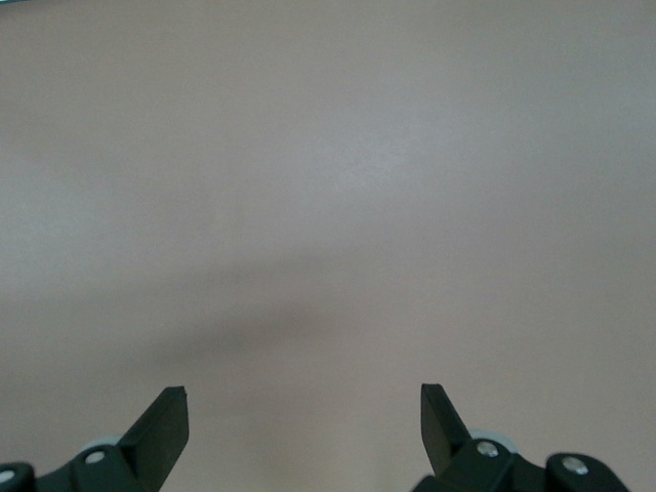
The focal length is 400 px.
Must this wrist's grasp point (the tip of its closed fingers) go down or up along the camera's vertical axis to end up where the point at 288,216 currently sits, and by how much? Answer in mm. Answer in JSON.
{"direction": "up", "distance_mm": 107}

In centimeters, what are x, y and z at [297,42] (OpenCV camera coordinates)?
(-4.9, -30.5, 58.7)

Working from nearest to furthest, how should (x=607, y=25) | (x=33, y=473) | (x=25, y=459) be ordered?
1. (x=33, y=473)
2. (x=607, y=25)
3. (x=25, y=459)

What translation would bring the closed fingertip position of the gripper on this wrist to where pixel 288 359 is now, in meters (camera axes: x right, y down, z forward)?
(-0.057, 0.120, 0.476)

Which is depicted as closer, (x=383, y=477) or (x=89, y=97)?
(x=89, y=97)

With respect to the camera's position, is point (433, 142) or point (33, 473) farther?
point (433, 142)

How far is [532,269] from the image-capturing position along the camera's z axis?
627 millimetres

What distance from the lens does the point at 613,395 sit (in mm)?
652

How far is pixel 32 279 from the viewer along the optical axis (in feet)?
2.035

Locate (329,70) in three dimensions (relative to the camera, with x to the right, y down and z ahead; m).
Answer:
(-0.002, -0.266, 0.592)

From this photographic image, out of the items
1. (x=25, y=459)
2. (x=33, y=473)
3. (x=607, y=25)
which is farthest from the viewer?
(x=25, y=459)

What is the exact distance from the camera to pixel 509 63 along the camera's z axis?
1.944 ft

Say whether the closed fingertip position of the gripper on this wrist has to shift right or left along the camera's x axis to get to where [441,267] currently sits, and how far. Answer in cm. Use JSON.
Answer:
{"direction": "right", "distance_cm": 18.5}

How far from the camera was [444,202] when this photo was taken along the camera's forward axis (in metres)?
0.615

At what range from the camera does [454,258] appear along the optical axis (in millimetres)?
624

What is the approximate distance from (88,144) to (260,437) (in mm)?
539

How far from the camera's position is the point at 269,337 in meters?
0.635

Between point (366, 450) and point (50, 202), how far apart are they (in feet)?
2.108

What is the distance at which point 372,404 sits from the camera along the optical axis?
0.649 meters

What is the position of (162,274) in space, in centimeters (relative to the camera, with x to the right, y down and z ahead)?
(-26.5, 4.2, 62.3)

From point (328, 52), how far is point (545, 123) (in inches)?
13.70

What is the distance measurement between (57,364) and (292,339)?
1.255 feet

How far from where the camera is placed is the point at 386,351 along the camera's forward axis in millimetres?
640

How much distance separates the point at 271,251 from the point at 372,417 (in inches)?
12.60

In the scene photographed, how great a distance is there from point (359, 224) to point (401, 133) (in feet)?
0.501

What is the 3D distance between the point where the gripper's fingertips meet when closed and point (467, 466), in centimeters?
7.9
